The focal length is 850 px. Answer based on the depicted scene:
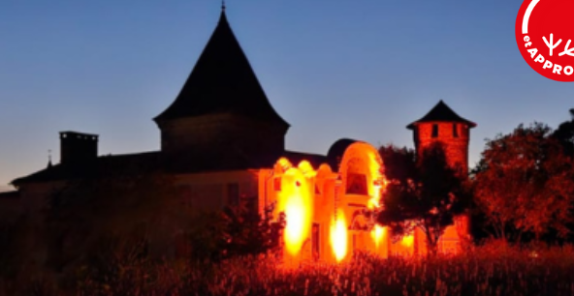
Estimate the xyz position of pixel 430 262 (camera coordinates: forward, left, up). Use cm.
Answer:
(2090, -354, -283)

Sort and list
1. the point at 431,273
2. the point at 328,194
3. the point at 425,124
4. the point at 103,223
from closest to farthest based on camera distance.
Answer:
the point at 431,273 < the point at 103,223 < the point at 328,194 < the point at 425,124

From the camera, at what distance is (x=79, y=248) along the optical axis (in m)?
27.2

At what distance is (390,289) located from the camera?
54.1 feet

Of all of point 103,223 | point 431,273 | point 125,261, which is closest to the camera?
point 431,273

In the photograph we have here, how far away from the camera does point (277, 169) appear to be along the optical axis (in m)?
31.6

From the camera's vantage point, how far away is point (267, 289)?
54.4ft

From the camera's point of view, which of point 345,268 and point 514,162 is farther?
point 514,162

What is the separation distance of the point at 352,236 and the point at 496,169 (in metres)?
8.56

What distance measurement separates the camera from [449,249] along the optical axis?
4096 cm

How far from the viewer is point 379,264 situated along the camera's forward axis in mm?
20403

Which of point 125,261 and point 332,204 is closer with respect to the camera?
point 125,261

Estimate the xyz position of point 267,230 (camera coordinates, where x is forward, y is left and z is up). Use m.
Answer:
(29.24, 0.69, -2.87)

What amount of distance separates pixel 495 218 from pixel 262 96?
12712mm

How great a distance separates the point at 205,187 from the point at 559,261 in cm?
1577

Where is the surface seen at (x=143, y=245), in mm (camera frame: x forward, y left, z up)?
(24182, 4138, -2800)

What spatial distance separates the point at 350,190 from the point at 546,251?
13.6 meters

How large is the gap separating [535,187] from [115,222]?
21.2m

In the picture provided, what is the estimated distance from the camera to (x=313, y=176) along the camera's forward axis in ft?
111

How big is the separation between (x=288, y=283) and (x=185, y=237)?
40.1 ft

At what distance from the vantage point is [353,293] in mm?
16496

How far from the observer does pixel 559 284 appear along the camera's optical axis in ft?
49.1
